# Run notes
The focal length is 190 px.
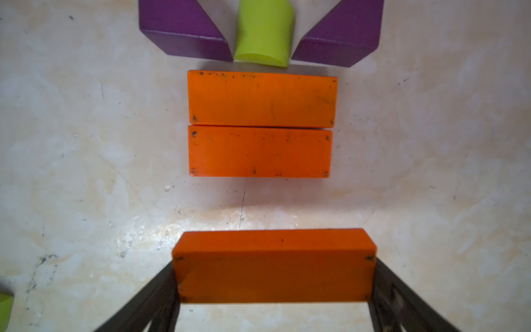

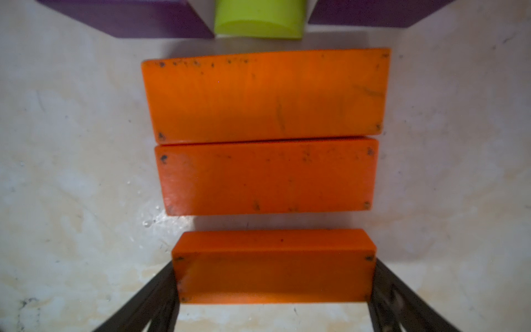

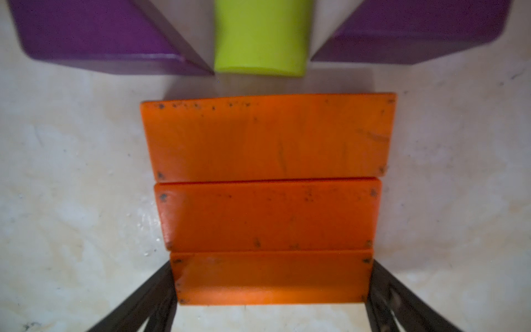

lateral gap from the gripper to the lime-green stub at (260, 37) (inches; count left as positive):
0.1
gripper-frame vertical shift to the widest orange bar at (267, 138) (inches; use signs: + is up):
2.6
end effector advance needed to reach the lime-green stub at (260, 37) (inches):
0.3
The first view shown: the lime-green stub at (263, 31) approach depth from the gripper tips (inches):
2.6
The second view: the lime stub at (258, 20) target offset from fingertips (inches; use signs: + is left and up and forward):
0.1, 3.9, 0.5
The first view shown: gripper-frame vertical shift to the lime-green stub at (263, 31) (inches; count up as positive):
4.1
